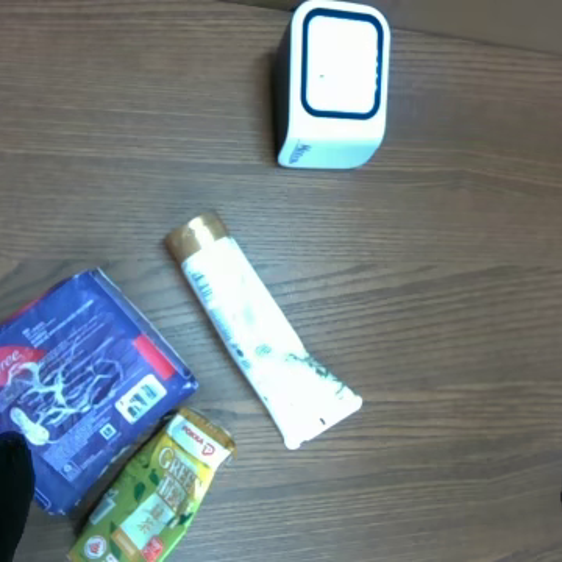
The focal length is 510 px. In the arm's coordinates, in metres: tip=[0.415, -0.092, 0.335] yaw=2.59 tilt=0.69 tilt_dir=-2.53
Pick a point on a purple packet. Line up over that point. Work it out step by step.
Purple packet: pixel (74, 375)
Where the gripper would land: (163, 391)
Offset right in the image ≈ -0.061 m
Offset up in the image ≈ 0.011 m
Image right, in the arm's axes = (cos(yaw), sin(yaw)) = (cos(2.59), sin(2.59)) = (-0.852, 0.524)
Image up, in the arm's axes = (-sin(yaw), cos(yaw)) = (-0.524, -0.852)
Move = offset right × image right + offset up × image up = -0.061 × (-0.852, 0.524) + 0.011 × (-0.524, -0.852) = (0.046, -0.041) m
Goal = tip + move = (0.415, -0.092) + (0.046, -0.041) = (0.461, -0.133) m
Distance to move = √(0.046² + (-0.041)²) = 0.062 m
Already lined up (within 0.02 m)? 0.062 ≥ 0.02, so no
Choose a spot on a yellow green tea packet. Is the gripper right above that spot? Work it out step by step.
Yellow green tea packet: pixel (150, 505)
Where the gripper would land: (163, 391)
Offset right in the image ≈ -0.004 m
Offset up in the image ≈ -0.081 m
Image right, in the arm's axes = (cos(yaw), sin(yaw)) = (cos(2.59), sin(2.59)) = (-0.852, 0.524)
Image up, in the arm's axes = (-sin(yaw), cos(yaw)) = (-0.524, -0.852)
Move = offset right × image right + offset up × image up = -0.004 × (-0.852, 0.524) + (-0.081) × (-0.524, -0.852) = (0.046, 0.067) m
Goal = tip + move = (0.415, -0.092) + (0.046, 0.067) = (0.461, -0.025) m
Distance to move = √(0.046² + 0.067²) = 0.081 m
Lined up (within 0.02 m)? 0.081 ≥ 0.02, so no
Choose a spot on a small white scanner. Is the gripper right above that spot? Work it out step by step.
Small white scanner: pixel (330, 72)
Where the gripper would land: (163, 391)
Offset right in the image ≈ 0.119 m
Offset up in the image ≈ 0.260 m
Image right, in the arm's axes = (cos(yaw), sin(yaw)) = (cos(2.59), sin(2.59)) = (-0.852, 0.524)
Image up, in the arm's axes = (-sin(yaw), cos(yaw)) = (-0.524, -0.852)
Move = offset right × image right + offset up × image up = 0.119 × (-0.852, 0.524) + 0.260 × (-0.524, -0.852) = (-0.238, -0.159) m
Goal = tip + move = (0.415, -0.092) + (-0.238, -0.159) = (0.177, -0.251) m
Distance to move = √((-0.238)² + (-0.159)²) = 0.286 m
Lined up (within 0.02 m)? 0.286 ≥ 0.02, so no
